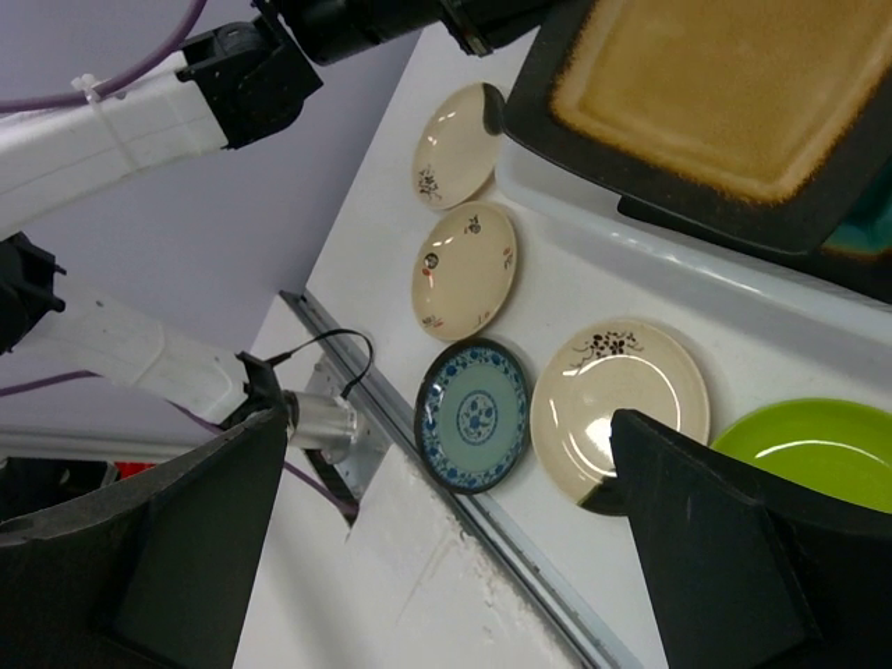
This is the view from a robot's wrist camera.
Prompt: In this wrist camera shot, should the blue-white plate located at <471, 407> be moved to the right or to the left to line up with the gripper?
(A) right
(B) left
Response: B

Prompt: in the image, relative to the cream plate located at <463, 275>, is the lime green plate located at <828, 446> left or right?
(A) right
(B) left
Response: A

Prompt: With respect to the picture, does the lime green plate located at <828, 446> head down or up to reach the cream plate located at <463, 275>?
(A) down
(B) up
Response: B

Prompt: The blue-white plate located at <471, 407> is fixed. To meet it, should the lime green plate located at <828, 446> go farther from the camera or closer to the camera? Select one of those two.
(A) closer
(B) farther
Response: B

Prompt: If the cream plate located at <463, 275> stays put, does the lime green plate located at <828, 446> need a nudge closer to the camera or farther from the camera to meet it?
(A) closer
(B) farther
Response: B

